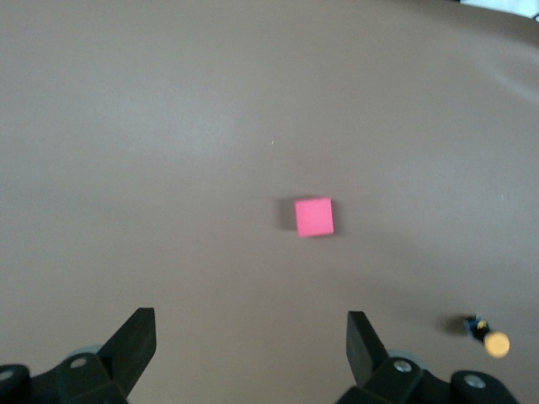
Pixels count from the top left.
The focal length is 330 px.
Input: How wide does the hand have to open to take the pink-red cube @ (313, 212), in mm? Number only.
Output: 59
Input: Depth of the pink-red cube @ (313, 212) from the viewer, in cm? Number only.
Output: 55
